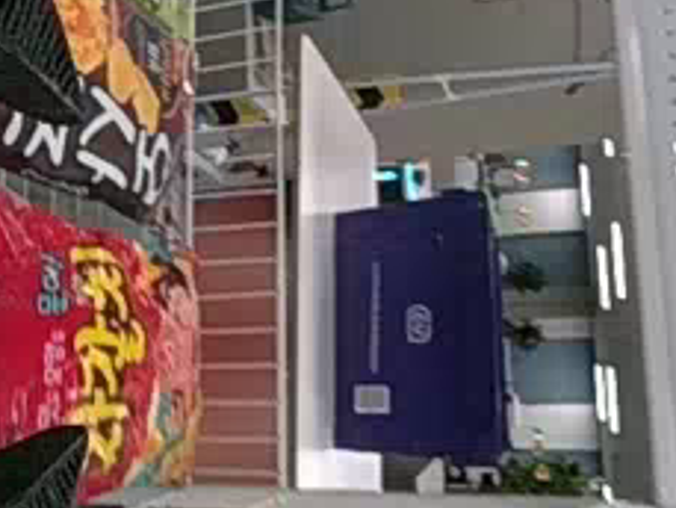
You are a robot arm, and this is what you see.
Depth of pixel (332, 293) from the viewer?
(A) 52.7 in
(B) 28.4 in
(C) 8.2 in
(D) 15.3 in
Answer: (A) 52.7 in
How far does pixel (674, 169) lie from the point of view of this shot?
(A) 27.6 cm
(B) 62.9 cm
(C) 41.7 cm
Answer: (C) 41.7 cm
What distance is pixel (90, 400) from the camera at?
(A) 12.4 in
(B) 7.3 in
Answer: (A) 12.4 in
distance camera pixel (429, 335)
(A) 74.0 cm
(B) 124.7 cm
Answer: (B) 124.7 cm
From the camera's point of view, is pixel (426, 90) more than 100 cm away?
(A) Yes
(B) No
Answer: (A) Yes
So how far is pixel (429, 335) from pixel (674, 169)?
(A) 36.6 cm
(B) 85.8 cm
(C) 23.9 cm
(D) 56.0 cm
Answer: (B) 85.8 cm
